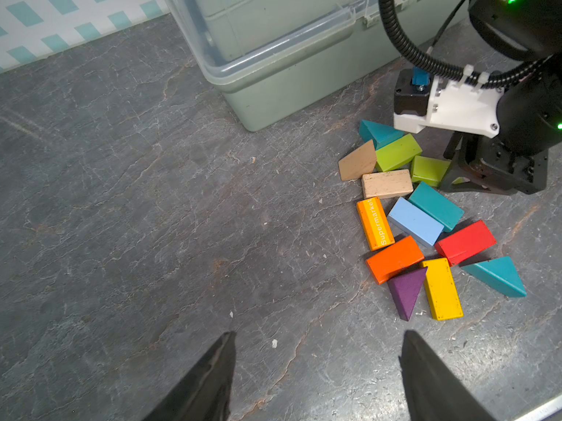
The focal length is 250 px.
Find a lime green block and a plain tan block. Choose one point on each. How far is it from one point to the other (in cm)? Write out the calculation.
Lime green block: at (397, 154), depth ≈ 32.1 cm
Plain tan block: at (387, 184), depth ≈ 30.9 cm
Offset in the image plane ≈ 4.2 cm
Depth offset = 32.1 - 30.9 = 1.2 cm
Distance = √(offset in the image plane² + depth offset²) = √(4.2² + 1.2²) = 4.4 cm
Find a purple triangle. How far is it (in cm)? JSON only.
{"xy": [404, 285], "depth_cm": 25.8}
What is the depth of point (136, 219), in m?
0.329
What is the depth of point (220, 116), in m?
0.372
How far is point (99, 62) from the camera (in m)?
0.419
